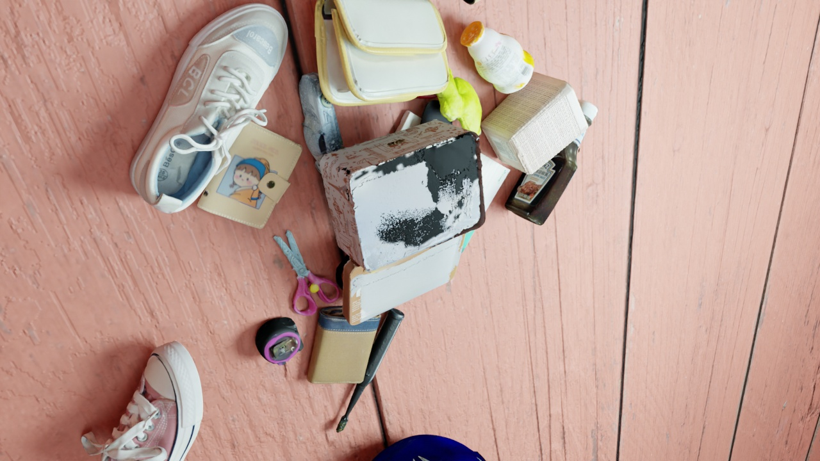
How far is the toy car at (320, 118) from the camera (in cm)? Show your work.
Opposite edges: (308, 73), (327, 153)
True size parallel to the image plane ≈ 9.6 cm
Apparent size = √((327 - 308)² + (153 - 73)²) = 82 px
Focal length ≈ 590 px
Depth = focal length · true size / apparent size = 590 · 9.6 / 82 = 69.1 cm
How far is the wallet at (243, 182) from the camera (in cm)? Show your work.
Opposite edges: (279, 135), (227, 218)
True size parallel to the image plane ≈ 11.5 cm
Apparent size = √((279 - 227)² + (218 - 135)²) = 98 px
Depth = focal length · true size / apparent size = 590 · 11.5 / 98 = 69.2 cm
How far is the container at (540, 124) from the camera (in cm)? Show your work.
Opposite edges: (496, 155), (573, 90)
True size parallel to the image plane ≈ 14.3 cm
Apparent size = √((573 - 496)² + (155 - 90)²) = 101 px
Depth = focal length · true size / apparent size = 590 · 14.3 / 101 = 83.5 cm
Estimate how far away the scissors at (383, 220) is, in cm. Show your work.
Opposite edges: (335, 234), (435, 202)
True size parallel to the image plane ≈ 14.6 cm
Apparent size = √((435 - 335)² + (234 - 202)²) = 105 px
Depth = focal length · true size / apparent size = 590 · 14.6 / 105 = 82.0 cm
